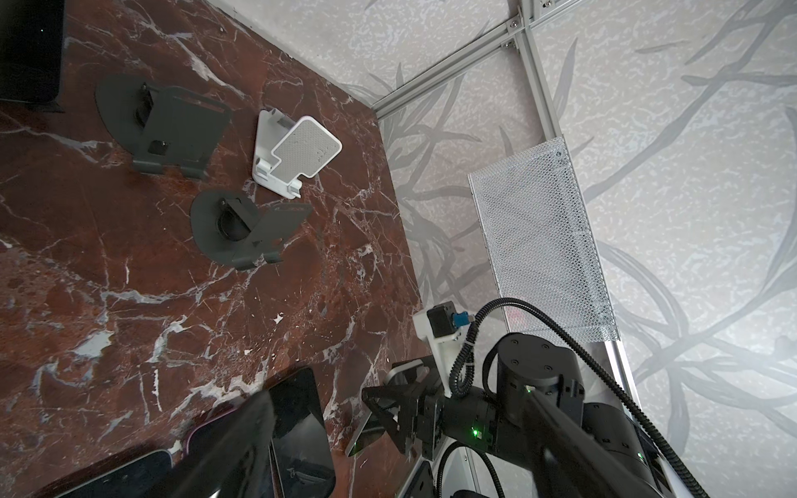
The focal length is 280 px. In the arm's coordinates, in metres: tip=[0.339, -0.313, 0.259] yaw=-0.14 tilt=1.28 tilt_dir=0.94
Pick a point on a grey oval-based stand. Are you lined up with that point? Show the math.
Grey oval-based stand: at (228, 210)
Spot straight below the gripper: (108, 423)
Gap right in the image ≈ 0.019 m
Gap up in the image ≈ 0.192 m
Image right, in the arm's axes = (cos(yaw), sin(yaw)) = (cos(-0.14), sin(-0.14)) = (0.990, -0.140)
Image up, in the arm's axes = (-sin(yaw), cos(yaw)) = (0.140, 0.990)
Move = gap right · image right + gap up · image up = 0.019 · (0.990, -0.140) + 0.192 · (0.140, 0.990) = (0.046, 0.187) m
Target = tip + move = (0.339, -0.313) + (0.046, 0.187) = (0.385, -0.126) m
Length of the move = √(0.046² + 0.187²) = 0.193 m
Lined up (within 0.02 m)? 0.193 ≥ 0.02, so no
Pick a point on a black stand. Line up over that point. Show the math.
Black stand: at (167, 125)
Spot straight below the gripper: (108, 423)
Gap right in the image ≈ -0.063 m, after correcting for the viewing angle (in raw pixels, the point is right of the landing spot)
Gap up in the image ≈ 0.205 m
Image right, in the arm's axes = (cos(yaw), sin(yaw)) = (cos(-0.14), sin(-0.14)) = (0.990, -0.140)
Image up, in the arm's axes = (-sin(yaw), cos(yaw)) = (0.140, 0.990)
Move = gap right · image right + gap up · image up = -0.063 · (0.990, -0.140) + 0.205 · (0.140, 0.990) = (-0.034, 0.212) m
Target = tip + move = (0.339, -0.313) + (-0.034, 0.212) = (0.305, -0.101) m
Length of the move = √((-0.034)² + 0.212²) = 0.215 m
Lined up before the move (within 0.02 m)? 0.215 ≥ 0.02, so no
